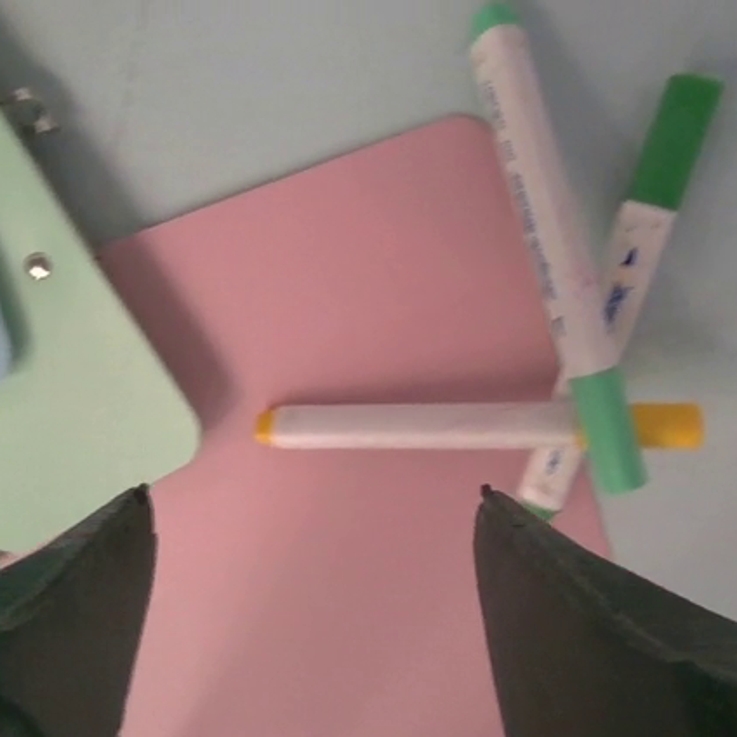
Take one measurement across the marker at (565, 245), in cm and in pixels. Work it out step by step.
Actual span: about 1.3 cm
Endpoints: (532, 256), (585, 240)
Span in the image = sqrt((585 - 532)^2 + (256 - 240)^2) = 55 px
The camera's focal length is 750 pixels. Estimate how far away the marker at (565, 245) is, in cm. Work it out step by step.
Distance = focal length * actual span / span in the image = 750 * 1.3 / 55 = 17.7 cm
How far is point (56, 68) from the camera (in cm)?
21.2
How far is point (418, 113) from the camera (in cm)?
19.7
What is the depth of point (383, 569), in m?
0.25
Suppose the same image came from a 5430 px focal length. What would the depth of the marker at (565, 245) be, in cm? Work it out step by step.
Distance = focal length * actual span / span in the image = 5430 * 1.3 / 55 = 128.3 cm
